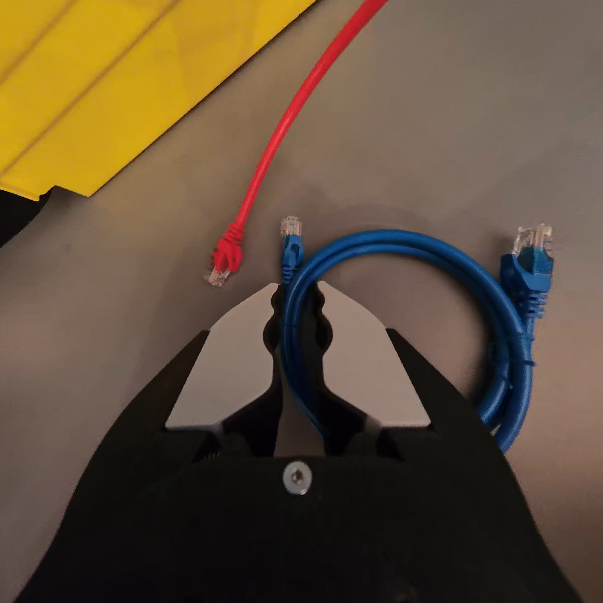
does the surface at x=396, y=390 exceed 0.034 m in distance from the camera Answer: Yep
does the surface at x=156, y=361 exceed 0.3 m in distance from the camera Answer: Nope
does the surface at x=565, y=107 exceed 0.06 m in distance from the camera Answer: Yep
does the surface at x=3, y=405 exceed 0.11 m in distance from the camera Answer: Yep
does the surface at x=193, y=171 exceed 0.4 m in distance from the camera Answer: Nope
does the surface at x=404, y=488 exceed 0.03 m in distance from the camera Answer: Yep
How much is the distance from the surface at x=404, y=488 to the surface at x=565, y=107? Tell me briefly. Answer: A string stretched from the surface at x=404, y=488 to the surface at x=565, y=107 would measure 0.184 m.
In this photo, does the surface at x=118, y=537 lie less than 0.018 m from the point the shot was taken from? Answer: Nope
